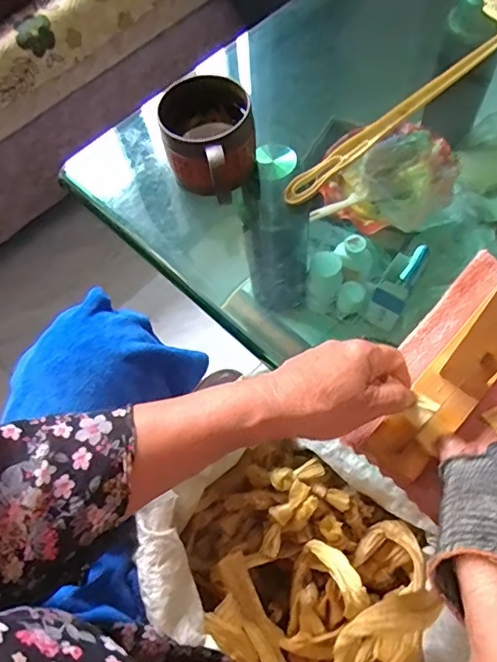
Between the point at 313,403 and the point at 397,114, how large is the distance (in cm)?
40.1

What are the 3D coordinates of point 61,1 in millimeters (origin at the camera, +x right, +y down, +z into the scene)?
(-309, -545, 828)

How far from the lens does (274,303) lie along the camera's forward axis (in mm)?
798

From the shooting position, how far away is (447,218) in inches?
28.04

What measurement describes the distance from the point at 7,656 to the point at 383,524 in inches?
15.77

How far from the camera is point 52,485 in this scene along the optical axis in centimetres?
27.5

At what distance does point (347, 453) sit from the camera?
1.612ft

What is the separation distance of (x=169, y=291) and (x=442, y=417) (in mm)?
705

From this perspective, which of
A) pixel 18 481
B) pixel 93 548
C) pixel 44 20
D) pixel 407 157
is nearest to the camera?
pixel 18 481

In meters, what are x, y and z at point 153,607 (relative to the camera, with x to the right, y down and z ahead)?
(-0.076, 0.222, 0.402)

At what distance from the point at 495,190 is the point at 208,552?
2.324ft

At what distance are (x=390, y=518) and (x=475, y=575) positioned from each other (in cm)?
25.4

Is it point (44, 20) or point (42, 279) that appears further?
point (42, 279)

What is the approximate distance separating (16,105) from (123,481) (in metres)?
0.795

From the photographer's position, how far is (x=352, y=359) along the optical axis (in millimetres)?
335

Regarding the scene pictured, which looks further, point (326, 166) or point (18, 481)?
point (326, 166)

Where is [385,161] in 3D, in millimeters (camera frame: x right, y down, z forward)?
(203, -251, 742)

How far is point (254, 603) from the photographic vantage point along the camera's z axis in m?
0.487

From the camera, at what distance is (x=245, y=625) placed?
1.552 ft

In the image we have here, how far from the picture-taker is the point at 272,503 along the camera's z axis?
0.513 metres

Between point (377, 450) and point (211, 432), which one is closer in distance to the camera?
point (211, 432)

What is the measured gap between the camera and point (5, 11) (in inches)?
31.39

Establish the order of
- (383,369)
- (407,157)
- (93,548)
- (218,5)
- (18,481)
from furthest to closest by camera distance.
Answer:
1. (218,5)
2. (407,157)
3. (383,369)
4. (93,548)
5. (18,481)
